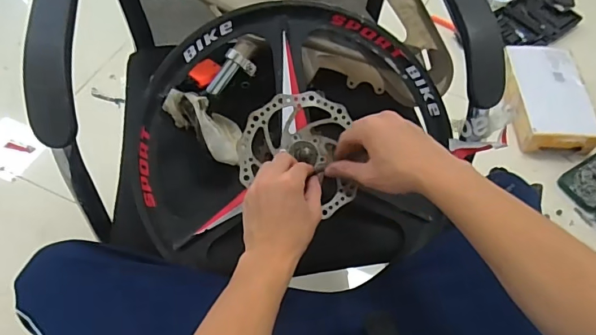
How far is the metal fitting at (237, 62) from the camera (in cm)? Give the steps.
Endpoints: (249, 34), (214, 96)
Physical size ≈ 10.4 cm
Size in the image = √((249 − 214)² + (96 − 34)²) = 71 px
Focal length ≈ 450 px
Depth = focal length × physical size ÷ size in the image = 450 × 10.4 ÷ 71 = 65.9 cm
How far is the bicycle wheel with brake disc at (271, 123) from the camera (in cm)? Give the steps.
Endpoints: (138, 137), (450, 137)
Physical size ≈ 40.1 cm
Size in the image = 450 − 138 = 312 px
Depth = focal length × physical size ÷ size in the image = 450 × 40.1 ÷ 312 = 57.8 cm
